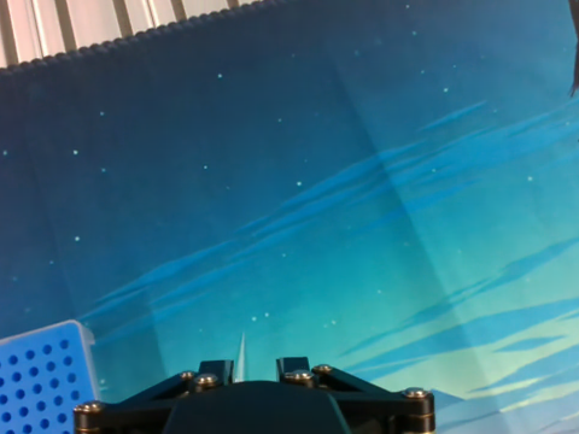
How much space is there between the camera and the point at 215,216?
1.155 feet

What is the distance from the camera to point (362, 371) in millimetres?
334

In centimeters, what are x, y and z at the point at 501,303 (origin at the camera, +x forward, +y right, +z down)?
(35.8, 13.5, 5.5)

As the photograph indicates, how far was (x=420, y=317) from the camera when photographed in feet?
1.143

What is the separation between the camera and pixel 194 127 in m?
0.369

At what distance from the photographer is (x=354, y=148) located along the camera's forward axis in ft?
1.240

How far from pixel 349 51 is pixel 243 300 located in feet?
0.648

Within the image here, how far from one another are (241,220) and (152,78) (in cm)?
11.9

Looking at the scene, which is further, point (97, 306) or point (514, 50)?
point (514, 50)

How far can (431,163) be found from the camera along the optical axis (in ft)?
1.253

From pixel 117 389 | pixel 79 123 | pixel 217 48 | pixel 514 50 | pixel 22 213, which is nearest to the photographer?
pixel 117 389

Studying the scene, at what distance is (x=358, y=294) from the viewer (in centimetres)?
34.8

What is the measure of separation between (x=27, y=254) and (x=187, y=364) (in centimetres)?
12.0

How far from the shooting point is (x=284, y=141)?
373 millimetres

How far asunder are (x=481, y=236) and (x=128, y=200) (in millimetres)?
234

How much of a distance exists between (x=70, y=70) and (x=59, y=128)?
4.4 cm

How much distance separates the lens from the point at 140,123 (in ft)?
1.197

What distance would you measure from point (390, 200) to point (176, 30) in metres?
0.193

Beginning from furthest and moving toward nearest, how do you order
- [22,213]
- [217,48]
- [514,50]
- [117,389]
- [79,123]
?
[514,50], [217,48], [79,123], [22,213], [117,389]

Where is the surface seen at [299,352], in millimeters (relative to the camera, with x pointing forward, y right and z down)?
(333, 6, 83)

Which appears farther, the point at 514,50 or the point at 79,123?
the point at 514,50

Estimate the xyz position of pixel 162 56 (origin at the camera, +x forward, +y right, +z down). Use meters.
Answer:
(0.382, -0.090, -0.113)

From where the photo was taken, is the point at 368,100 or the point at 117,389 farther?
the point at 368,100
